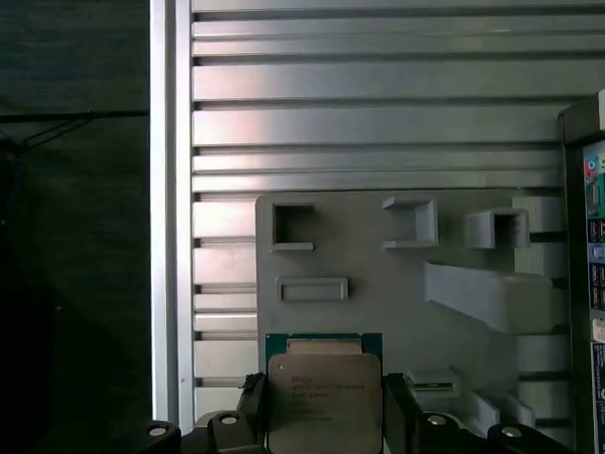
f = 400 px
| farther of the point at x=108, y=428 and the cpu @ x=326, y=398 | The point at x=108, y=428. |
| distance camera to the point at x=443, y=59 | 13.7 inches. |
| depth of the point at x=392, y=427 | 5.1 inches. |
| the point at x=176, y=376 distance from lens | 13.4 inches. |
| the point at x=138, y=216/the point at x=559, y=79 closer to camera | The point at x=559, y=79. |
| the point at x=108, y=428–the cpu @ x=326, y=398 distance | 50.1 inches. |
